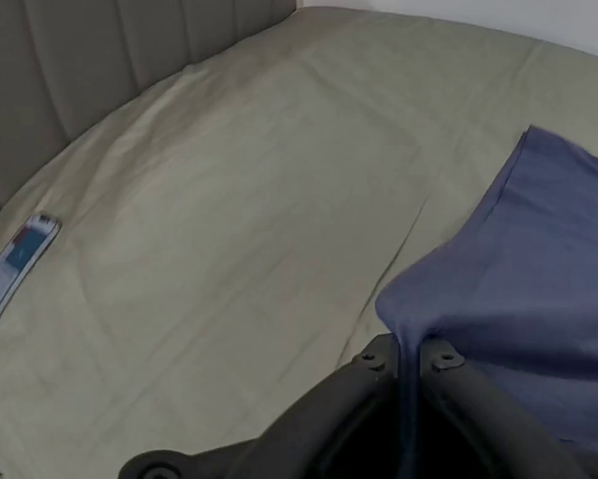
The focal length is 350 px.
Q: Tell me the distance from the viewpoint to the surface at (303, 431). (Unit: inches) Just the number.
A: 2.7
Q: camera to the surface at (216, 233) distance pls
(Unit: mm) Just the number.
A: 338
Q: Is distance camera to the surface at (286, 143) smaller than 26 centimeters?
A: no
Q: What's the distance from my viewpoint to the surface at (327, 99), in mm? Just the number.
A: 484
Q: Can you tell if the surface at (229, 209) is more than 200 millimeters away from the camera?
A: yes
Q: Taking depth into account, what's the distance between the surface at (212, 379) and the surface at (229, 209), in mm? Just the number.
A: 170
